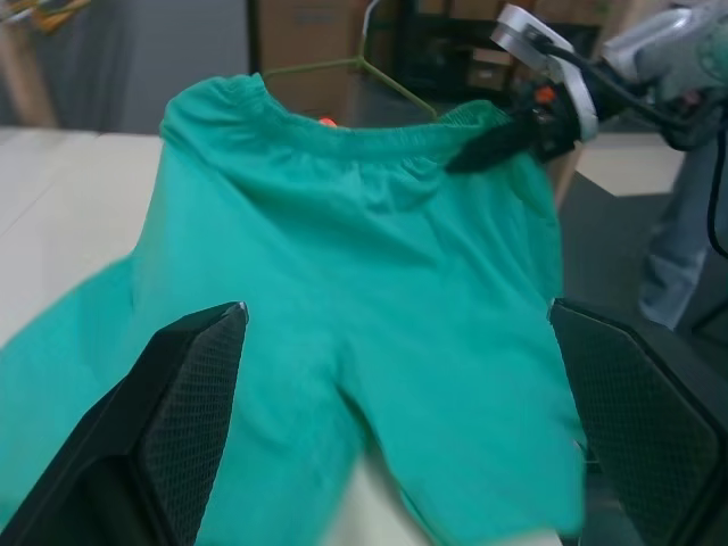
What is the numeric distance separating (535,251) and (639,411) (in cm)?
31.2

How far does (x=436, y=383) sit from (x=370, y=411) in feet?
0.175

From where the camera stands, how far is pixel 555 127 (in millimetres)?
324

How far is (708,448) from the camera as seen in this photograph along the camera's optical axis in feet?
0.196

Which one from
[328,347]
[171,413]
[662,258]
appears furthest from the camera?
[662,258]

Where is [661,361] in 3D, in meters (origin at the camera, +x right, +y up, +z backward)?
(0.046, -0.013, -0.069)

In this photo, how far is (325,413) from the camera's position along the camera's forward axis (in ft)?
0.850

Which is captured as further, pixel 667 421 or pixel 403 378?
pixel 403 378

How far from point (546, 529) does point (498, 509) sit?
0.026 meters

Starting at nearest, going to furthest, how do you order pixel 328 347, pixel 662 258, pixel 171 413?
pixel 171 413
pixel 328 347
pixel 662 258

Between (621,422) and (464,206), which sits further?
(464,206)

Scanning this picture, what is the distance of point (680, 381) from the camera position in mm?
65

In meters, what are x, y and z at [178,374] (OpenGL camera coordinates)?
(-0.029, -0.015, -0.069)

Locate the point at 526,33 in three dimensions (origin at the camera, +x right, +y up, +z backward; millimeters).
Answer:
(115, 172, -315)

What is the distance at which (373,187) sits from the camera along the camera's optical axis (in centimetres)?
34.6

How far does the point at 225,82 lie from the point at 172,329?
271mm

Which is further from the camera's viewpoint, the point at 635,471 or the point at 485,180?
the point at 485,180

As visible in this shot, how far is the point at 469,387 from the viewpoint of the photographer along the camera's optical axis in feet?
0.978

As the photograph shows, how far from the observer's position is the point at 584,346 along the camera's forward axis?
9.0 centimetres

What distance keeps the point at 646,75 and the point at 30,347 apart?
44.9 cm

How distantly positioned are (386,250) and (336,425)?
0.144 m

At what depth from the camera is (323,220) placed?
13.14 inches

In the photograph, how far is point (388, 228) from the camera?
1.133 feet
